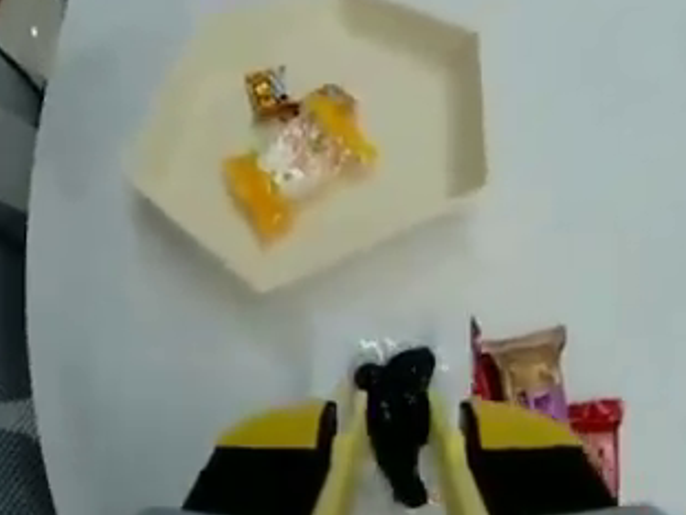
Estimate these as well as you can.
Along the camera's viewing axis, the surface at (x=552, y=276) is 22.0 centimetres out.
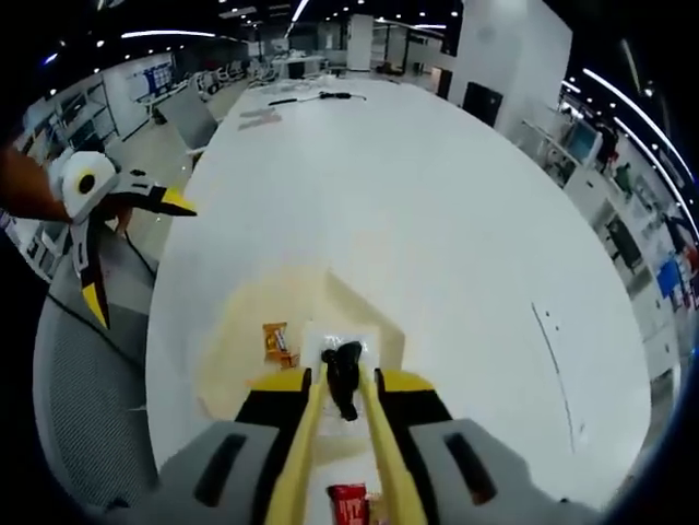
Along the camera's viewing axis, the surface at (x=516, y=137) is 173.8 centimetres out.
